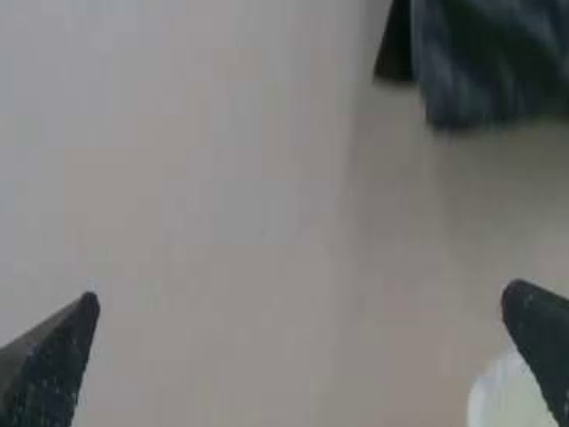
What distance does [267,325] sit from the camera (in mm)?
477

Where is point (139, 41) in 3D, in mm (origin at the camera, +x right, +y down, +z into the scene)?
(-120, -106, 415)

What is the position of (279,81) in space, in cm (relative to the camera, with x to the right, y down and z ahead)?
(-0.4, -8.2, 42.8)

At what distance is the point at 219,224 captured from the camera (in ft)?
1.488

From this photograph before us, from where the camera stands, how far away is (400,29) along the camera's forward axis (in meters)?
0.378

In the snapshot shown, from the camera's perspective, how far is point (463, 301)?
0.477m

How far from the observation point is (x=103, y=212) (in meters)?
0.448

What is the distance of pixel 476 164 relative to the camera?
17.73 inches

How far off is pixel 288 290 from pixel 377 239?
8.9 centimetres

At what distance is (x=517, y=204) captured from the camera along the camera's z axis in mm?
459

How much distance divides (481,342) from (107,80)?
387 mm

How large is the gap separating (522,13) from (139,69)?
0.951 ft

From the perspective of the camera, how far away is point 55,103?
424 millimetres

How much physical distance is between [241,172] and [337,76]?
0.334 feet

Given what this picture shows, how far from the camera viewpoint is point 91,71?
0.419 m

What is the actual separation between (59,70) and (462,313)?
1.304 ft

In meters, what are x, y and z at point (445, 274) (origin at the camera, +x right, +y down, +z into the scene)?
(0.149, 0.043, 0.471)

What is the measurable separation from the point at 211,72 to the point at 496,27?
0.217 m
